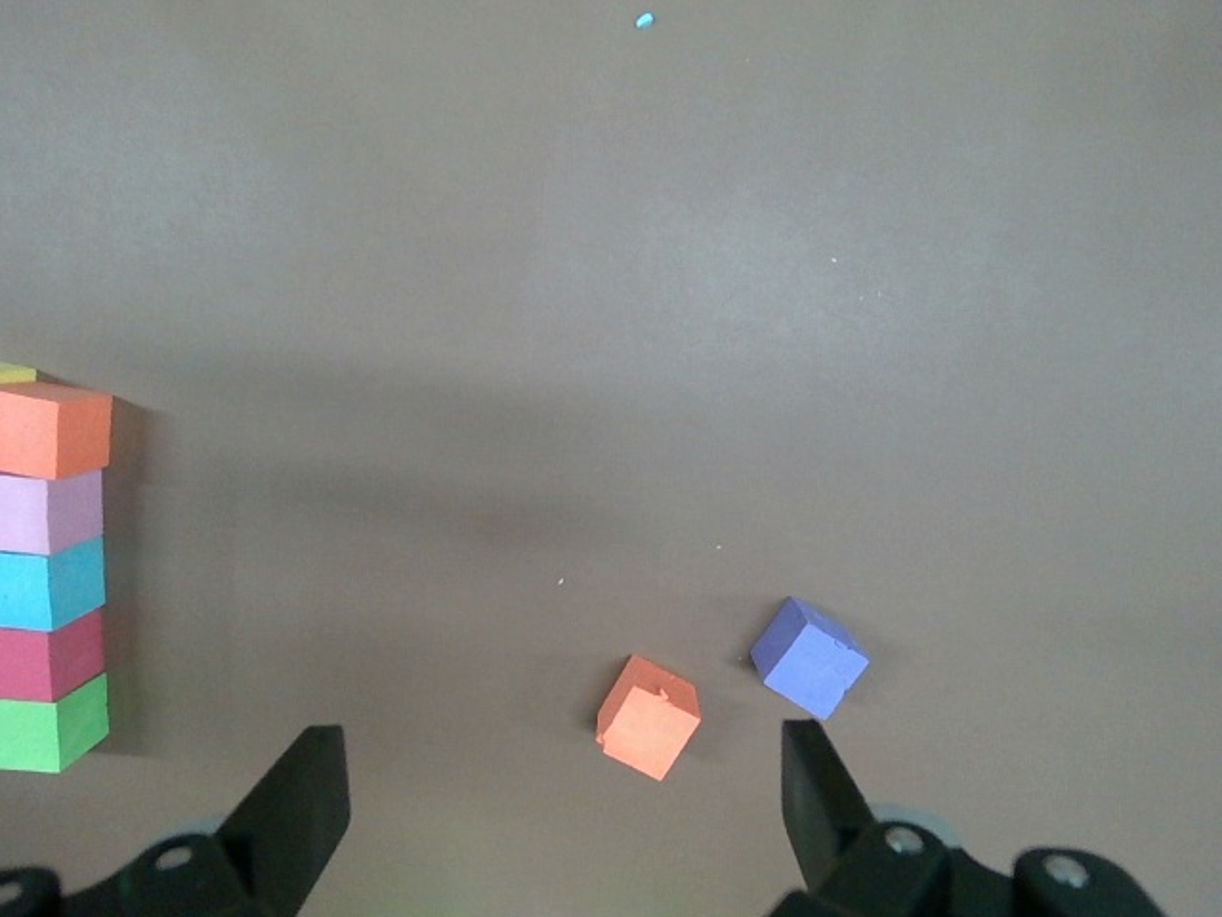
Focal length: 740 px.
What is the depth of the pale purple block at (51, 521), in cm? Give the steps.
Physical size: about 5.4 cm
Edge pixels: (51, 482), (51, 553)
Size in the image = 553 - 482 = 71 px
Depth = focal length * physical size / size in the image = 740 * 5.4 / 71 = 56.3 cm
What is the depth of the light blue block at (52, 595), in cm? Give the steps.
Physical size: about 5.8 cm
Edge pixels: (52, 554), (52, 629)
Size in the image = 629 - 554 = 75 px
Depth = focal length * physical size / size in the image = 740 * 5.8 / 75 = 57.2 cm
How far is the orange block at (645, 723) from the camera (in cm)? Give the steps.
Physical size: about 7.8 cm
Edge pixels: (624, 764), (671, 674)
Size in the image = sqrt((671 - 624)^2 + (764 - 674)^2) = 102 px
Depth = focal length * physical size / size in the image = 740 * 7.8 / 102 = 56.6 cm
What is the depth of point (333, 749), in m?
0.156
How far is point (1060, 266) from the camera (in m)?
0.552
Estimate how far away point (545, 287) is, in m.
0.562
